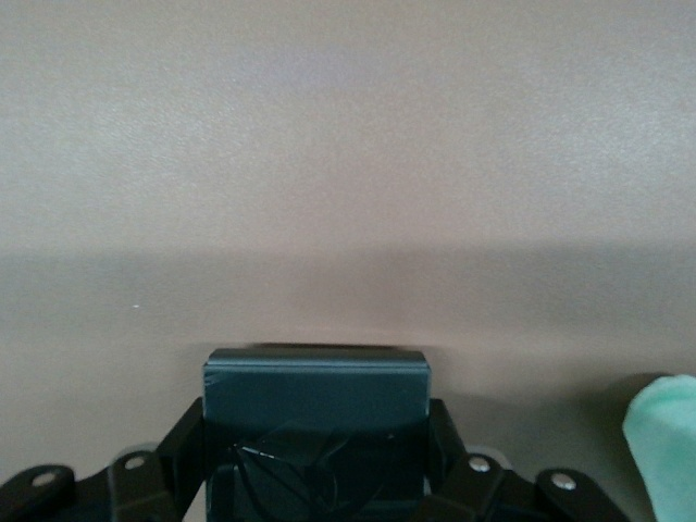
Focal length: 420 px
est. distance the surface at column 439, row 47 to the surface at column 77, row 495 ... 16.9 centimeters
the surface at column 77, row 495 depth value ... 10.4 centimeters
the surface at column 49, row 115 distance to camera ... 15.3 centimeters
camera depth of the surface at column 272, row 207 ... 15.3 centimeters
the surface at column 439, row 47 z-depth ... 14.2 centimeters
the surface at column 665, row 108–the surface at column 514, row 313 distance ... 8.5 centimeters
